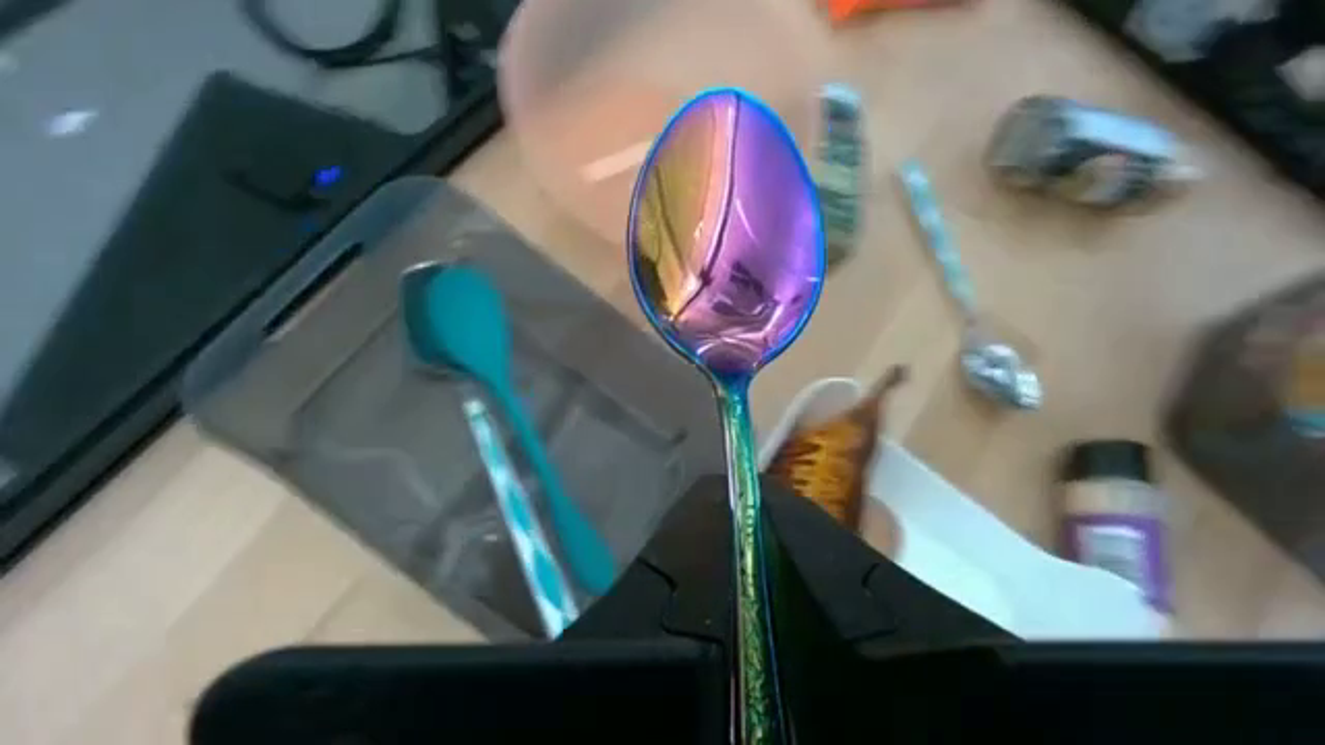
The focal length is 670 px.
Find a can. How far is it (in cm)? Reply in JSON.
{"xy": [1087, 154], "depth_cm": 42.1}
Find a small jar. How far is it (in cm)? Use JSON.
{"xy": [1114, 530], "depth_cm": 36.0}
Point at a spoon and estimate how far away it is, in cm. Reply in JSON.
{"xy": [725, 239], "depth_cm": 11.0}
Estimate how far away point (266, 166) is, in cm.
35.5
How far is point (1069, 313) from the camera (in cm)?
44.7
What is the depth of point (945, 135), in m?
0.467
